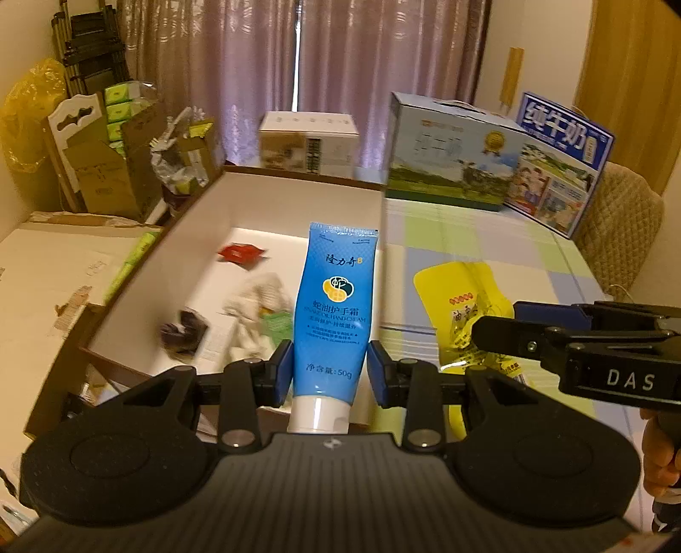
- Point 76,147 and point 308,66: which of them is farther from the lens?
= point 308,66
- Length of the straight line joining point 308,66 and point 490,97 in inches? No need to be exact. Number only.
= 32
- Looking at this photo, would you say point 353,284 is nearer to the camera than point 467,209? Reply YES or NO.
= YES.
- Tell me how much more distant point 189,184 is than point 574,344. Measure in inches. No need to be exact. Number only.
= 36
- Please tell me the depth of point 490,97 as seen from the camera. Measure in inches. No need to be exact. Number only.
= 40
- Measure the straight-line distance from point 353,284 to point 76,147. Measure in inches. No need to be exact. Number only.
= 46
